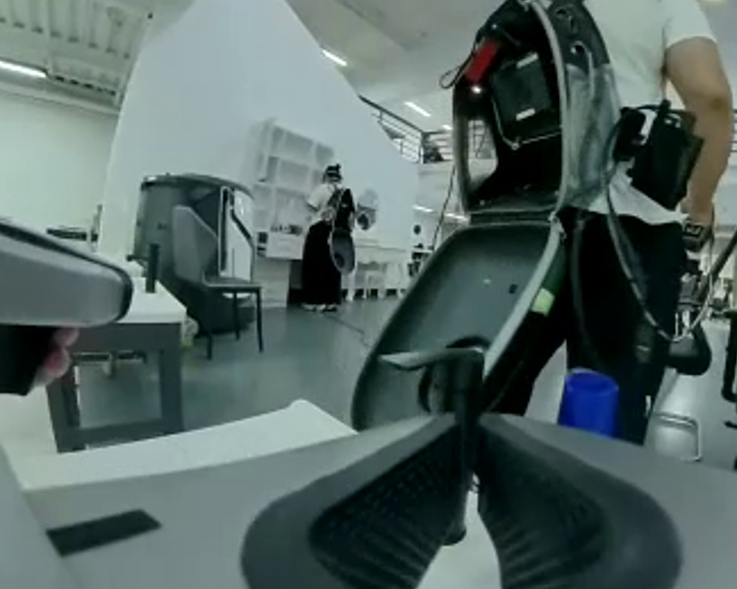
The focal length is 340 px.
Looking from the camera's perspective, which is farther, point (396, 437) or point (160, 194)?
point (160, 194)

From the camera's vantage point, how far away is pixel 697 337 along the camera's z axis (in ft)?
2.96

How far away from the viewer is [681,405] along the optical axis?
4.521ft

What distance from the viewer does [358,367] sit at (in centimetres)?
215.9

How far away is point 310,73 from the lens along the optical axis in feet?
11.79

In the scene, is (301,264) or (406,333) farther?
(301,264)

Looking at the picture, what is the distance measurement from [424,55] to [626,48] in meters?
7.53

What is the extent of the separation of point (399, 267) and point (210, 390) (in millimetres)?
3837

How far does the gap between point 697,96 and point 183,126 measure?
10.836 ft

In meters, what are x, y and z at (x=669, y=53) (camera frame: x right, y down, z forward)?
(0.517, -0.434, 0.363)

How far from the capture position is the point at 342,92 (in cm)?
398.2

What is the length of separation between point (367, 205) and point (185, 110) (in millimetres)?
2512

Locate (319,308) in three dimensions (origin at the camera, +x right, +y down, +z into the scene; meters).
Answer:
(-0.504, 0.143, 3.677)

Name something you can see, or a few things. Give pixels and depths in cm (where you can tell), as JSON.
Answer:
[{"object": "faucet", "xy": [440, 374]}, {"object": "blue bottle", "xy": [590, 403], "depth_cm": 20.1}]

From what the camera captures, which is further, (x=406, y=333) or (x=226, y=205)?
(x=226, y=205)

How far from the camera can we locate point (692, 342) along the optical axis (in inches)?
37.83

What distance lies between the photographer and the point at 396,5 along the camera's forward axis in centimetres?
517.2

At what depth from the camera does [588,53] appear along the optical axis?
0.37 meters
